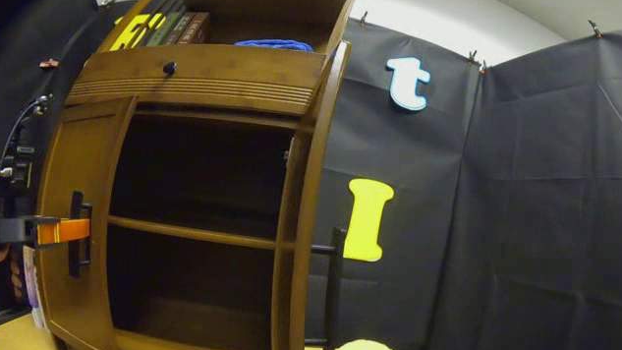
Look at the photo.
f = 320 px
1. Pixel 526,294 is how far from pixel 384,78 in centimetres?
101.5 centimeters
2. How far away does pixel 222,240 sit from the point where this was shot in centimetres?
47.0 centimeters
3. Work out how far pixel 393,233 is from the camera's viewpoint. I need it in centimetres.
109.9 centimeters
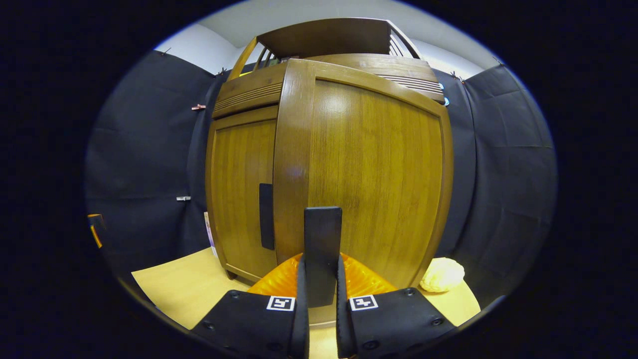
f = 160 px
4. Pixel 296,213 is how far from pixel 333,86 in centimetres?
15.4 centimeters
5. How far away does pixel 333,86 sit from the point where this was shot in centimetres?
14.1 centimeters
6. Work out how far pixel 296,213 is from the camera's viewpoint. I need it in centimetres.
14.6 centimeters
